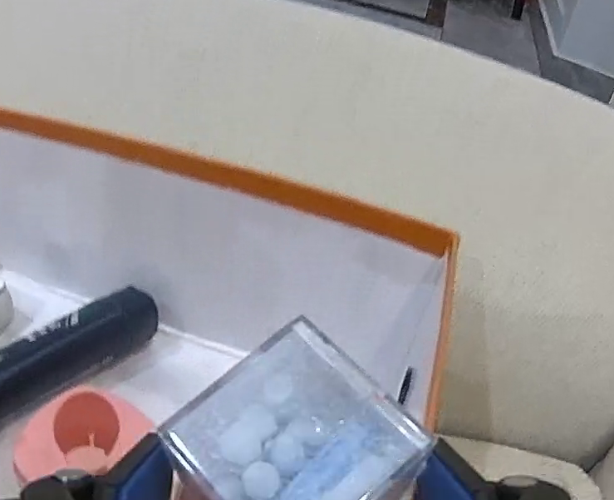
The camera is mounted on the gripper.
Query: Give the depth of point x=364, y=130 relative to the camera. Reply in plain English.
Result: Point x=364, y=130 has a depth from the camera of 38.3 centimetres.
Query: Let me know the depth of point x=70, y=285. Reply in plain English.
Result: The camera is separated from point x=70, y=285 by 33.2 centimetres.
Query: camera to point x=503, y=204 distance pls
Reply in plain English.
Result: The distance from the camera to point x=503, y=204 is 36.5 centimetres.
